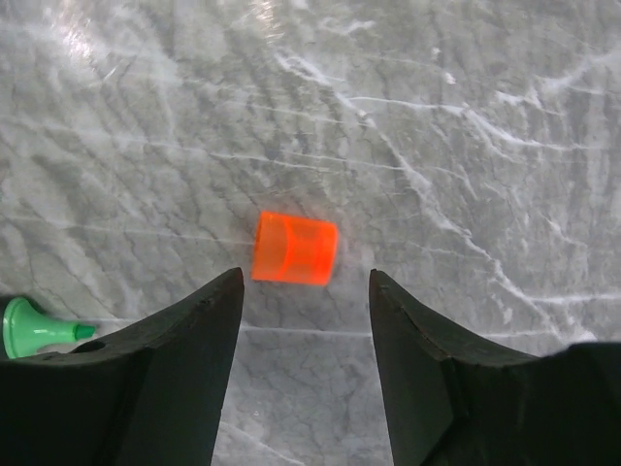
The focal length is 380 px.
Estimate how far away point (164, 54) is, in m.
0.13
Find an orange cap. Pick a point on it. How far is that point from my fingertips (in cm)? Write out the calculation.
Where the fingertips would meet: pixel (304, 279), depth ≈ 14.9 cm
Orange cap: pixel (294, 247), depth ≈ 14.6 cm
Forward = object depth − fingertip depth = 14.6 − 14.9 = -0.3 cm
Right of the fingertips ≈ -0.4 cm
Down from the fingertips ≈ -1.3 cm
Straight-line distance = √(forward² + right² + down²) = √((-0.3)² + (-0.4)² + (-1.3)²) = 1.4 cm
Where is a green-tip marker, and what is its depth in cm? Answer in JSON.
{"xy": [29, 330], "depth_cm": 14.0}
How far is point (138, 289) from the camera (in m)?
0.15
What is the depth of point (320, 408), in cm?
19.3
